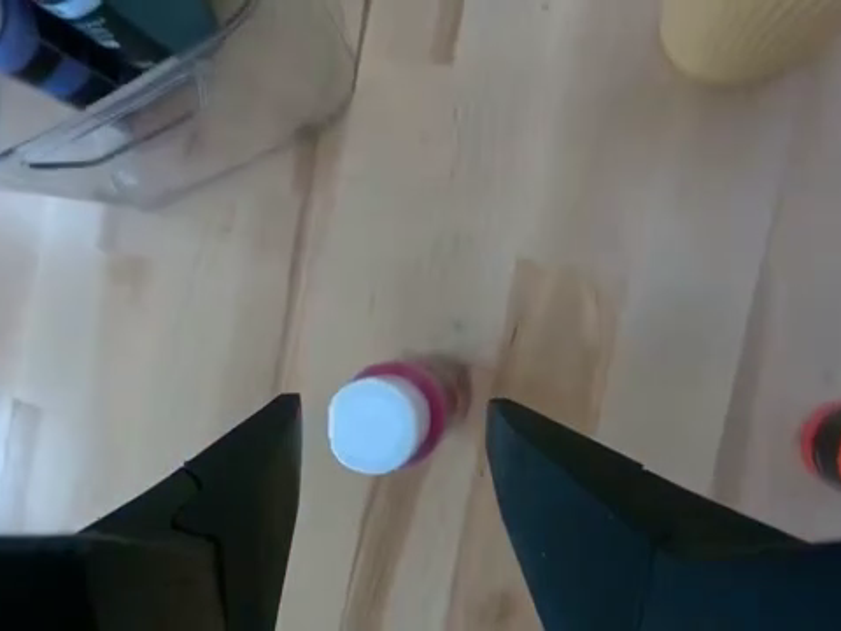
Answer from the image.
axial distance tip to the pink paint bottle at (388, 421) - 1.6 in
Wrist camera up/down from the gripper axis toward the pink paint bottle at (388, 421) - Down
